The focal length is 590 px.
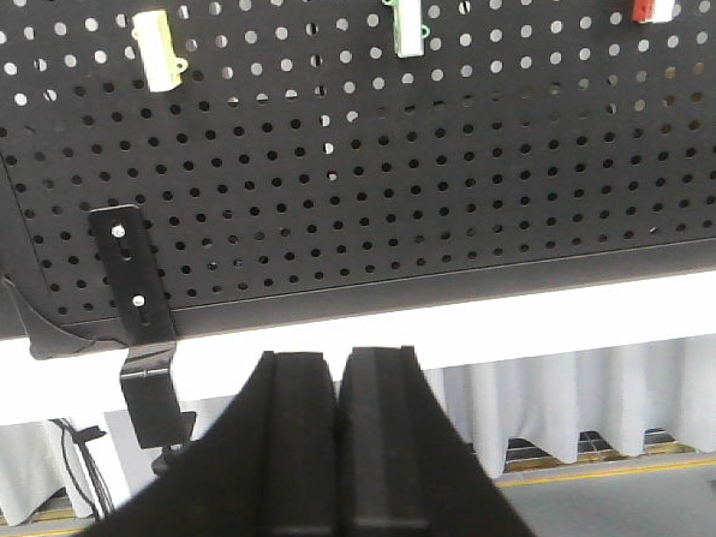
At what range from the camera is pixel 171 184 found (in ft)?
1.096

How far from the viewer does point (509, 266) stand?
1.224ft

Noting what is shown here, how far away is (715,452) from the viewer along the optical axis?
136.7cm

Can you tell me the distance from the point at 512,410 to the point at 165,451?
109.0 cm

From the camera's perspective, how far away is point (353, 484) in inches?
3.04

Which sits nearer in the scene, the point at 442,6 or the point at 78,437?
the point at 442,6

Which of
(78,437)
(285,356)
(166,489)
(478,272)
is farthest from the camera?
(78,437)

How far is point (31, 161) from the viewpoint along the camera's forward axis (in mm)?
323

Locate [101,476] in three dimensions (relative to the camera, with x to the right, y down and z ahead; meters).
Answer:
(-0.303, 0.245, 0.709)

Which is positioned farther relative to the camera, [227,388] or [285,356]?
[227,388]

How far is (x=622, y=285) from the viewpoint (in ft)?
1.264

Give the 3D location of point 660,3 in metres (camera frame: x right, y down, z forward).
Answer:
(0.149, -0.131, 0.295)

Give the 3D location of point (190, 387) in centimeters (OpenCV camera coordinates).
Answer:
(-10.2, 7.2, 36.2)

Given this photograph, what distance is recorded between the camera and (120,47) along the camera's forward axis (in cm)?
30.0

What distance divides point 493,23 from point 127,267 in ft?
0.813

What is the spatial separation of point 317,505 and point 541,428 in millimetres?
1387

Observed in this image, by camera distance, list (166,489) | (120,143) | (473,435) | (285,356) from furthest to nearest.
(473,435)
(120,143)
(285,356)
(166,489)

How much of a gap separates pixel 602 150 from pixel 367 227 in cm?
14.1

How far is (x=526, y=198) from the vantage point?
1.173 ft

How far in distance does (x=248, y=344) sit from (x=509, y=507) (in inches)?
12.41

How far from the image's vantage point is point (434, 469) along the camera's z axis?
0.258 feet

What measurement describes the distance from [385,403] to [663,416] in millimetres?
1491

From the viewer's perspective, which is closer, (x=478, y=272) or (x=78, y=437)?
(x=478, y=272)
